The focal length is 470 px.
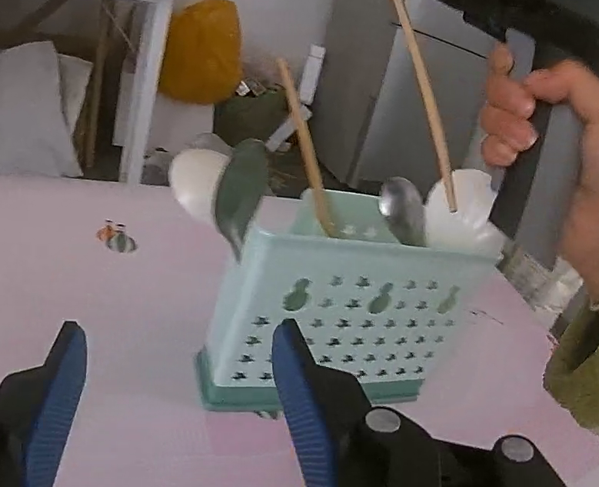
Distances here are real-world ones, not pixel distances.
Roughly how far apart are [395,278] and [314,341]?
6.5 cm

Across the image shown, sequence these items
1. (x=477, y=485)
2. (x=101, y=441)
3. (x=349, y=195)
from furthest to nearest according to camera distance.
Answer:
1. (x=349, y=195)
2. (x=101, y=441)
3. (x=477, y=485)

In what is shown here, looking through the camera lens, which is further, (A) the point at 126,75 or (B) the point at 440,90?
(B) the point at 440,90

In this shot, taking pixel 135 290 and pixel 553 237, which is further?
pixel 135 290

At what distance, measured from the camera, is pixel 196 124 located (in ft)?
5.725

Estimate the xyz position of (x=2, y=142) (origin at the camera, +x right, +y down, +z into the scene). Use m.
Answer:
(-0.906, -0.313, 1.231)

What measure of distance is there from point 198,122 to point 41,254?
1.456 meters

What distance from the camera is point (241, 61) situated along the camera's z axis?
1.828 m

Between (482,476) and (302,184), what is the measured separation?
1.944m

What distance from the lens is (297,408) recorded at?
0.101m

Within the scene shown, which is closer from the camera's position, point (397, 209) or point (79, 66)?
point (397, 209)

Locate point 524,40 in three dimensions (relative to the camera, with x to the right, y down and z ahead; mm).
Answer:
(127, -103, 218)

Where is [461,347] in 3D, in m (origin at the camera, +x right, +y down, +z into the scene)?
(0.172, 0.106, 0.465)

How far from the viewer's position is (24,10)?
149.4 cm

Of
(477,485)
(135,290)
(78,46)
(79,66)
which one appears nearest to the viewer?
(477,485)

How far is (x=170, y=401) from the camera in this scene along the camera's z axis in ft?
0.983

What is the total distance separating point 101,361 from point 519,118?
0.304 m

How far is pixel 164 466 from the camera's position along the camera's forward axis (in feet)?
0.837

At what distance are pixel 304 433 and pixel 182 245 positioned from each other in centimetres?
39.4

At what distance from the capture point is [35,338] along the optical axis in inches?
11.66

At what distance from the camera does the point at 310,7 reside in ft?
6.895

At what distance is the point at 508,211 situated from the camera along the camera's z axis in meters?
0.224

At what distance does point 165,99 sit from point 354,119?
805 mm
